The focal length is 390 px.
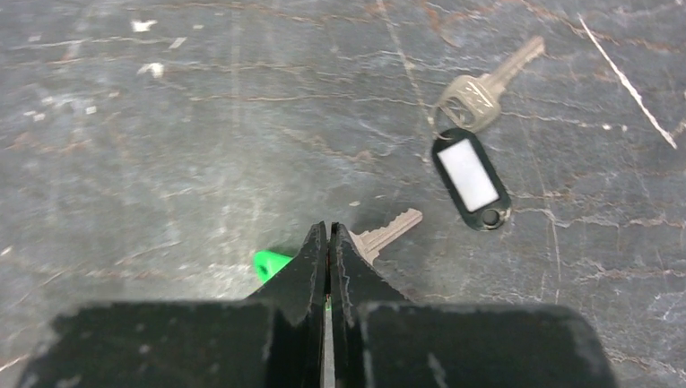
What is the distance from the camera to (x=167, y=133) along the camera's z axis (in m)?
0.193

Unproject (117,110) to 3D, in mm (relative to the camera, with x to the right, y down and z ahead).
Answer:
(-117, -43, 196)

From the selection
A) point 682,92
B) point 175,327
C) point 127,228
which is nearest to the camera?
point 175,327

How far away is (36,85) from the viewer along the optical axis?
0.663 feet

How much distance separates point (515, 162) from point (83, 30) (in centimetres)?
22.7

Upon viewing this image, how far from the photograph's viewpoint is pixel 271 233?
0.185 meters

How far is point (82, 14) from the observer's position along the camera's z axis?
0.655ft

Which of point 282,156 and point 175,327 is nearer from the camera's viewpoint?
point 175,327

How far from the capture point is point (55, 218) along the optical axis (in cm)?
19.9

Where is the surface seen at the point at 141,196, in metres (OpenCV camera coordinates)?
(-0.102, 0.001, 0.194)

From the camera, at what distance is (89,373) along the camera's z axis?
30mm

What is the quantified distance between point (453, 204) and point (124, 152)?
0.165 meters

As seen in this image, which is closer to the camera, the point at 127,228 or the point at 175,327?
the point at 175,327

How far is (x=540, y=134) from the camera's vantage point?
17.2cm

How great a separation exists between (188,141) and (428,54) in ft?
0.403

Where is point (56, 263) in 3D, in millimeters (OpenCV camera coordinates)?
(-150, 37, 199)

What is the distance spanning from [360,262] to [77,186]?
6.81 inches

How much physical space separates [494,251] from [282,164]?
4.11 inches

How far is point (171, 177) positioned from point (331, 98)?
0.089 m

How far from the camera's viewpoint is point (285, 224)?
0.184 meters

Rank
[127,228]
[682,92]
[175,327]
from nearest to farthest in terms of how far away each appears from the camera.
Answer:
1. [175,327]
2. [682,92]
3. [127,228]

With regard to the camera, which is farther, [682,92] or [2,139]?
[2,139]

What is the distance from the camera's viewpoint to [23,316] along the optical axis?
0.658ft
